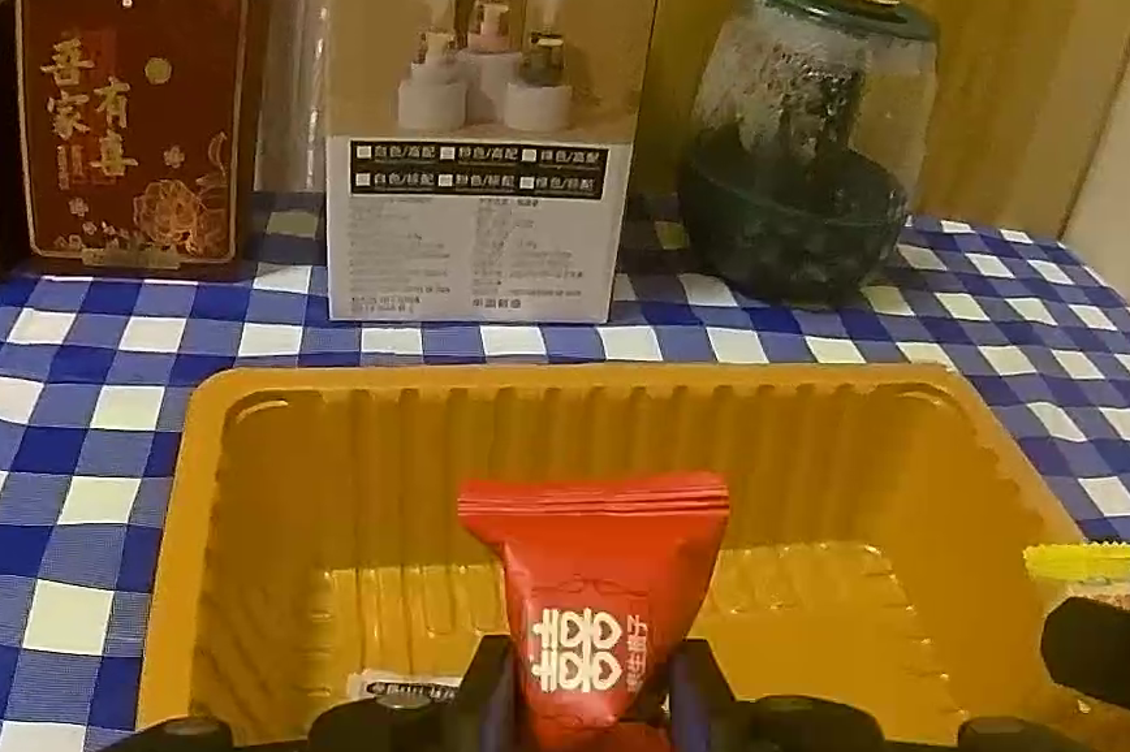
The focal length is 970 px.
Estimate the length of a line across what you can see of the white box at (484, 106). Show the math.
Real size ≈ 13.1 cm
Opposite edges: (326, 99), (637, 114)
Size in the image = √((637 − 326)² + (114 − 99)²) = 311 px
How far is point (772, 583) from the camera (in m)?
0.34
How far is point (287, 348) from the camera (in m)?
0.42
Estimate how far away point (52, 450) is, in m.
0.33
